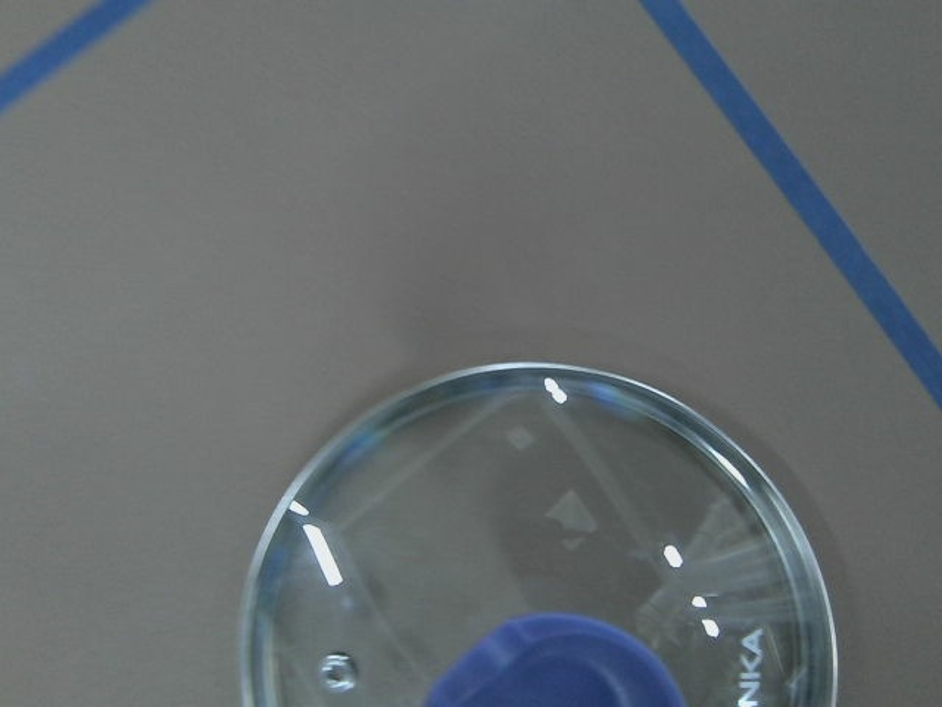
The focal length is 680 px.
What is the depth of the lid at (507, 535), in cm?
21.0
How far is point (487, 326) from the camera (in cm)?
21.3
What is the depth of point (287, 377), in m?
0.213
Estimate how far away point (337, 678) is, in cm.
20.8
